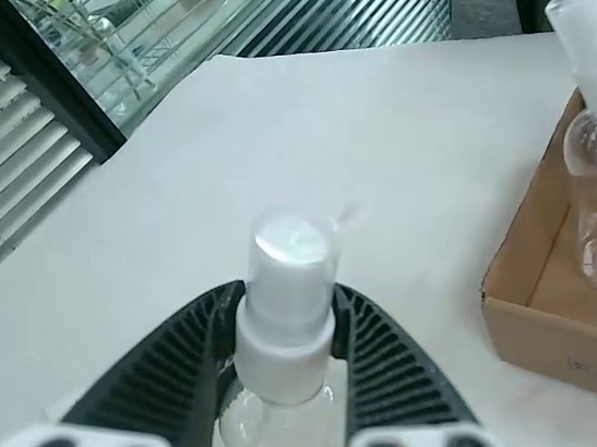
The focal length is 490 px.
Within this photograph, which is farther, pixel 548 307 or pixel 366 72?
pixel 366 72

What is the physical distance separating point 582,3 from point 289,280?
133 mm

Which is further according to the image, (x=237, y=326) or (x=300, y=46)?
(x=300, y=46)

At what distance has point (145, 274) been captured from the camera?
0.415m

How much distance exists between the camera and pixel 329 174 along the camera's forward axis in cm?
39.7

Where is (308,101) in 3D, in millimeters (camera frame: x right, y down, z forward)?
(10, -120, 483)

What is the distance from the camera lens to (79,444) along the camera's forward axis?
0.073 meters

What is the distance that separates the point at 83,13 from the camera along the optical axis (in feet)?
2.046

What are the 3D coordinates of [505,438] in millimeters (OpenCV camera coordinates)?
(93, 96, 223)

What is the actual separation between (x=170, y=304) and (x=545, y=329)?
0.869 ft

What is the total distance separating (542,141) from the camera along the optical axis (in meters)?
0.327

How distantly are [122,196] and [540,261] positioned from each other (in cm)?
41.5

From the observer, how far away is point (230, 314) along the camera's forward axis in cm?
12.1

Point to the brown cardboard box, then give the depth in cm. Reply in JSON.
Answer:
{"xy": [549, 330], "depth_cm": 19.9}

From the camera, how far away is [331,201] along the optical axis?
374 millimetres

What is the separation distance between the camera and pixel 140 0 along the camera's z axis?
2.201ft

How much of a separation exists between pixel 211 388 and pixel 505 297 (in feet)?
0.575

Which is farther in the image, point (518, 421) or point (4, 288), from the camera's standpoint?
point (4, 288)
